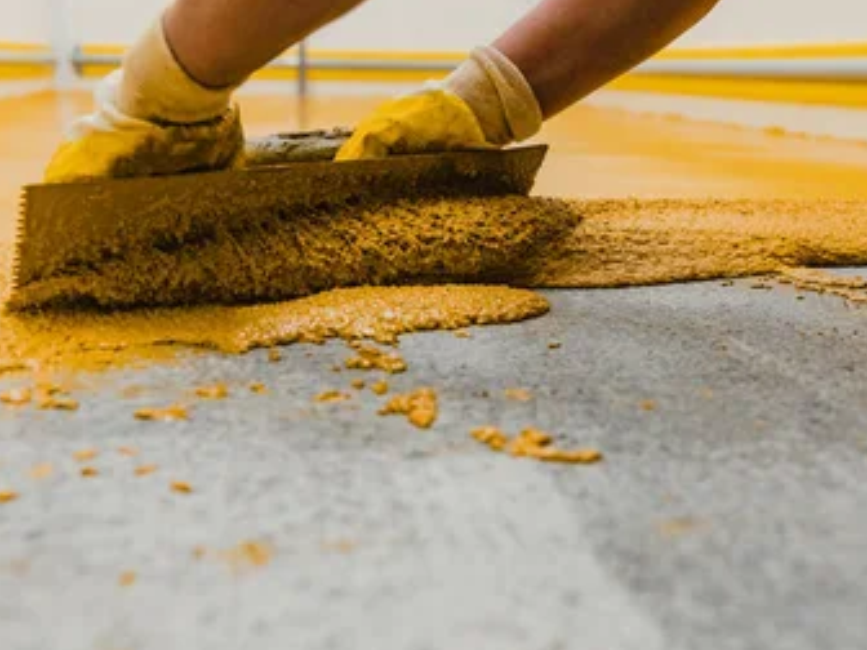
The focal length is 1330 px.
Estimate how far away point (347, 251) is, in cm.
109.8
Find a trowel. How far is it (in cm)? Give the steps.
Location: (241, 197)
Edge pixels: (19, 233), (545, 150)
Size in the image = sqrt((545 - 19)^2 + (233 - 150)^2) = 533 px
True size: about 42.4 cm
Depth = focal length * true size / size in the image = 1330 * 42.4 / 533 = 105.8 cm
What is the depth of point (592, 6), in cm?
122.1
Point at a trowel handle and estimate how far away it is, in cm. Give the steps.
Location: (295, 148)
Edge pixels: (246, 156), (349, 137)
Size in the image = sqrt((349 - 246)^2 + (156 - 137)^2) = 105 px
True size: about 9.8 cm
Depth = focal length * true size / size in the image = 1330 * 9.8 / 105 = 124.1 cm
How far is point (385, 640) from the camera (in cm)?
62.1
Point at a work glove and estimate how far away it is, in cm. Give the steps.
Location: (452, 112)
Edge pixels: (336, 153), (530, 88)
Size in the image = sqrt((530 - 336)^2 + (153 - 88)^2) = 205 px
True size: about 18.7 cm
Depth = focal length * true size / size in the image = 1330 * 18.7 / 205 = 121.3 cm
